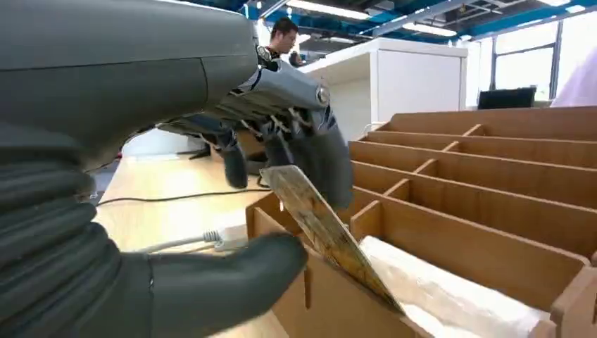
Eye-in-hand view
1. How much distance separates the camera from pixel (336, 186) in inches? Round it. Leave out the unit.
5
